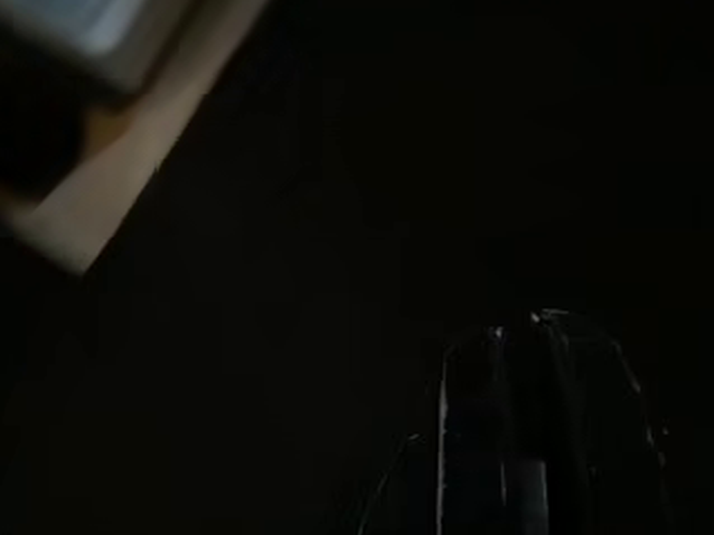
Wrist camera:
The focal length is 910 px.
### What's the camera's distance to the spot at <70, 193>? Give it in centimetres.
about 76.5 centimetres

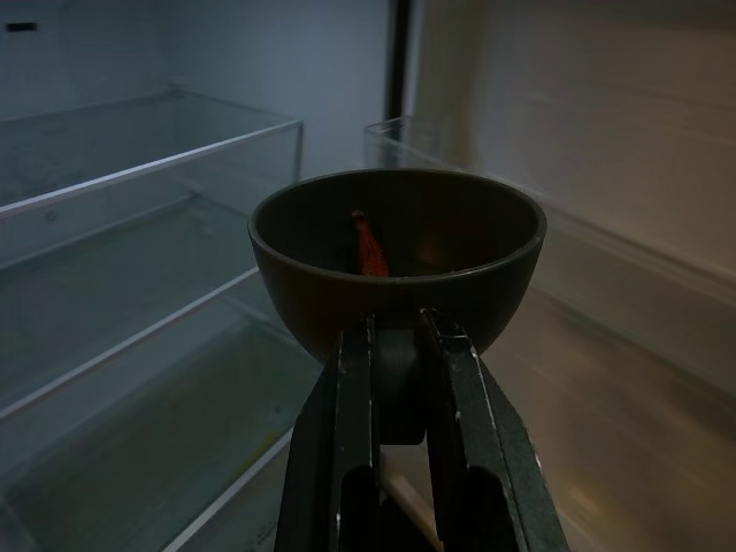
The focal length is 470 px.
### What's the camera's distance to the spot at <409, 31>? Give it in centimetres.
about 43.1 centimetres

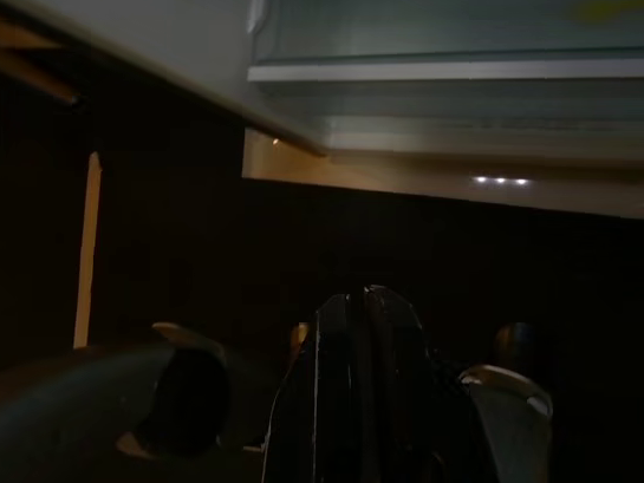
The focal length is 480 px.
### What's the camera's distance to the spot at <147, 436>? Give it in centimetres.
about 38.2 centimetres

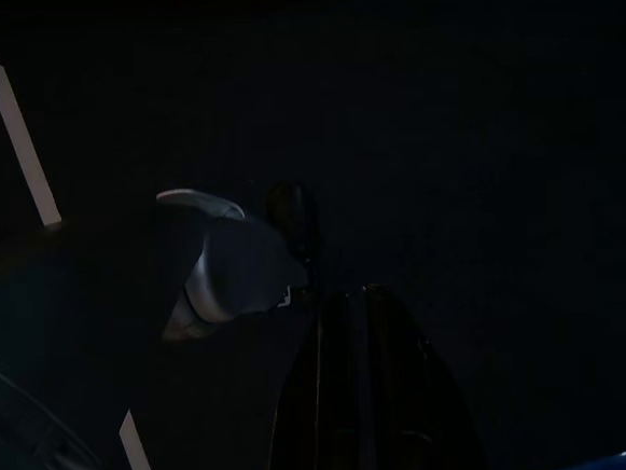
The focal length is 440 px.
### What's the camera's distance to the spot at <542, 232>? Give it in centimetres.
about 60.1 centimetres

